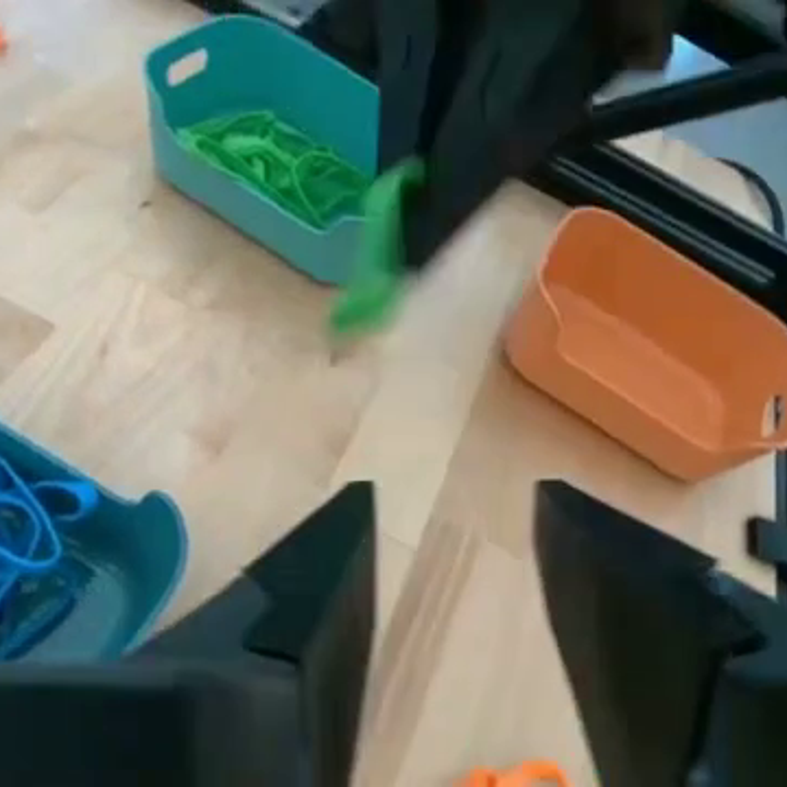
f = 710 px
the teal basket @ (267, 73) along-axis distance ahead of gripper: 35.3 centimetres.
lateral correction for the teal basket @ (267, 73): Left.
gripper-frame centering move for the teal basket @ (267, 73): 8.2 centimetres left; 9.4 centimetres up.
